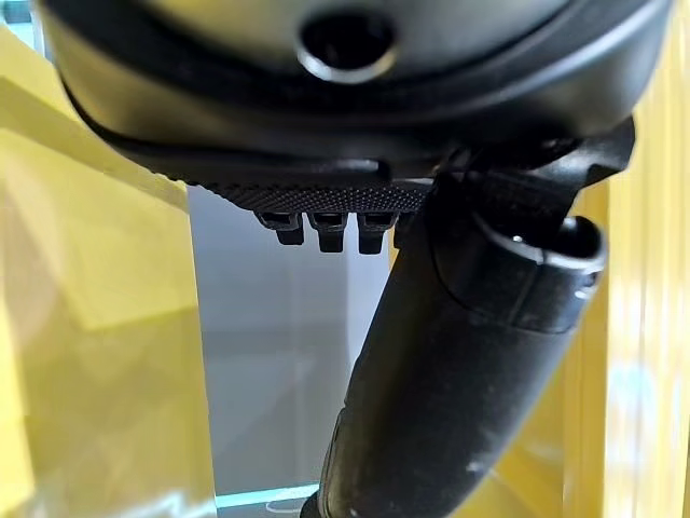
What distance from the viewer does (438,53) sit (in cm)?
3.9

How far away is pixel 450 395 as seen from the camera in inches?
2.55

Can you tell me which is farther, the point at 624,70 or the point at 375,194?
the point at 375,194

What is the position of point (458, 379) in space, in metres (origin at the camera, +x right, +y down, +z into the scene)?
(0.019, 0.020, 0.063)

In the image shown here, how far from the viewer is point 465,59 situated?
40 mm

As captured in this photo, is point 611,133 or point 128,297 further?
point 128,297

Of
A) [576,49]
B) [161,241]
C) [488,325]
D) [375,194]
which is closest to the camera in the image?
[576,49]

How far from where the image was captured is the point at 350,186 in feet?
0.21

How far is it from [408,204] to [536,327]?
0.04 metres

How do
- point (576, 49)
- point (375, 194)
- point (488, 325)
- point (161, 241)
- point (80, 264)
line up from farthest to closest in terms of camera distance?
point (161, 241), point (80, 264), point (375, 194), point (488, 325), point (576, 49)

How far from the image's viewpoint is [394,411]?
0.238ft

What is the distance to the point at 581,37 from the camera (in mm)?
36

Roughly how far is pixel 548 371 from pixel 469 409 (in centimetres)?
1.7

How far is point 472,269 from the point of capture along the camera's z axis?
0.180ft

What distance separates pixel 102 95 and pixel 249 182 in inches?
0.95

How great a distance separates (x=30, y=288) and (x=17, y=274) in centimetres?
1.4

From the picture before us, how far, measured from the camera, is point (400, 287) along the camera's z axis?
66 millimetres

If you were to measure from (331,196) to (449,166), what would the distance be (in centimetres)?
4.0

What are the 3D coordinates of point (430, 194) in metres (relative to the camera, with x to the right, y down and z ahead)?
(0.013, -0.015, 0.061)

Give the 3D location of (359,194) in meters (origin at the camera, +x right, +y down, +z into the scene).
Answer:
(0.000, -0.019, 0.080)

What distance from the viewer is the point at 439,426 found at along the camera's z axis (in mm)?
69

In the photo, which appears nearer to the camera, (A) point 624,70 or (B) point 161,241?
(A) point 624,70

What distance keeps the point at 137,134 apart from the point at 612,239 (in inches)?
7.21
